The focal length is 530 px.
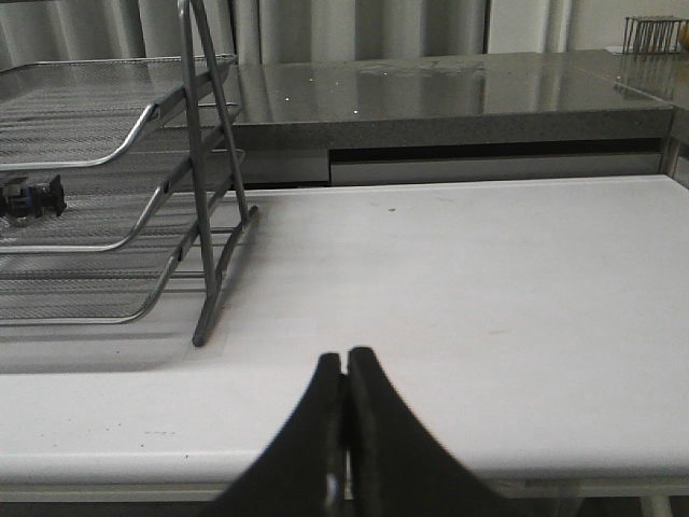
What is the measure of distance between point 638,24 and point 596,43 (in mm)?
116

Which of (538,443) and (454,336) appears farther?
(454,336)

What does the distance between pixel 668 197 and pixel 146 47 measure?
109.6 centimetres

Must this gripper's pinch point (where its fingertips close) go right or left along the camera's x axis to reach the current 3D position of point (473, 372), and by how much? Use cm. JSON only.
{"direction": "right", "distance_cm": 9.4}

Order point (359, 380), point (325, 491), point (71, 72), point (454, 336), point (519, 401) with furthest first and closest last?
point (71, 72) → point (454, 336) → point (519, 401) → point (359, 380) → point (325, 491)

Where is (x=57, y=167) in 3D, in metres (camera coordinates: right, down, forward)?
(-0.186, -0.052, 0.351)

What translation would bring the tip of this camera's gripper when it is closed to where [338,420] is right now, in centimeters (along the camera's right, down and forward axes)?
(-0.3, -0.4, -3.3)

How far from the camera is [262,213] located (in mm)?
666

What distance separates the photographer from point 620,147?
71.3 cm

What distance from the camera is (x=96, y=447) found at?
34.1 cm

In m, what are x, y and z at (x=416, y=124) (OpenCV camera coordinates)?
(0.098, -0.159, 0.695)

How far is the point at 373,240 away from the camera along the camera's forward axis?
590 mm

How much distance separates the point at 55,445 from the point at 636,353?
412 mm

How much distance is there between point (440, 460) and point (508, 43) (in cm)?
129.8

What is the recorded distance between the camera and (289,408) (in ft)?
1.200

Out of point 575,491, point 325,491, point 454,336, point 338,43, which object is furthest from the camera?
point 338,43

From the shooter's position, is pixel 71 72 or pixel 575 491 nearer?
pixel 575 491

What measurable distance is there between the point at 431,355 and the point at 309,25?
0.933m

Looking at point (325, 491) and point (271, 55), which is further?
point (271, 55)

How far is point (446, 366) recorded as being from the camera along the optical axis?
1.300 feet

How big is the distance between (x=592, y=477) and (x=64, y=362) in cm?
38.3

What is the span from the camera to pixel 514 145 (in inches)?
28.31

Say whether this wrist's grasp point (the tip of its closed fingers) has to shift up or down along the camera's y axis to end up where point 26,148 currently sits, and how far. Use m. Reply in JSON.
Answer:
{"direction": "up", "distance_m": 0.109}

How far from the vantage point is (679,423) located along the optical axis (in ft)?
1.113

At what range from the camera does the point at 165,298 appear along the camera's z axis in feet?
1.631

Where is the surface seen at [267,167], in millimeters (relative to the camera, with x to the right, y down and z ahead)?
(-101, -108, 728)

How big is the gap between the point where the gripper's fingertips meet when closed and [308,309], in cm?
35.9
